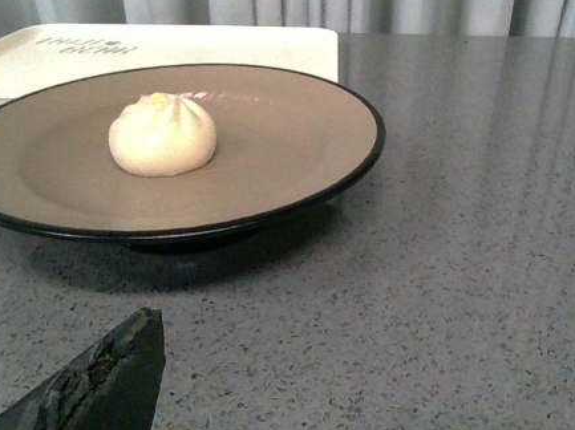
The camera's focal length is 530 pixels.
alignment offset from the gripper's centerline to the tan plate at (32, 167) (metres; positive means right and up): -0.160, -0.050
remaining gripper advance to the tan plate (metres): 0.171
